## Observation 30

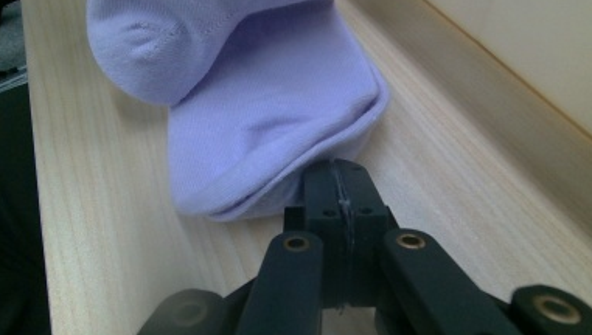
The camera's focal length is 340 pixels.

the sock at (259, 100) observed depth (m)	0.106
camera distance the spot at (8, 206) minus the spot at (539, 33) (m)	0.126
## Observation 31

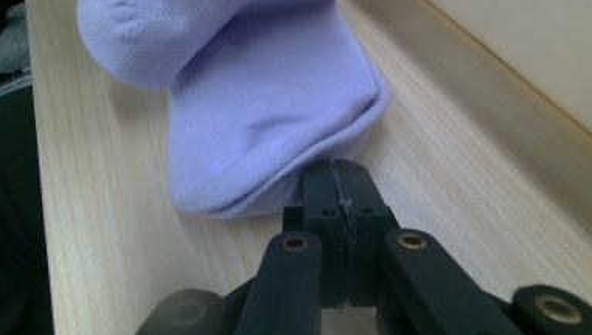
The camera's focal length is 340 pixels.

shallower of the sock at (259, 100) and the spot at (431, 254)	spot at (431, 254)
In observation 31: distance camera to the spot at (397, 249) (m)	0.063
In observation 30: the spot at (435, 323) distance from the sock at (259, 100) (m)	0.080
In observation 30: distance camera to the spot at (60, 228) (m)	0.124
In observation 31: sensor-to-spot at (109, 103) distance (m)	0.152
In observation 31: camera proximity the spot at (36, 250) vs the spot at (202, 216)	spot at (202, 216)
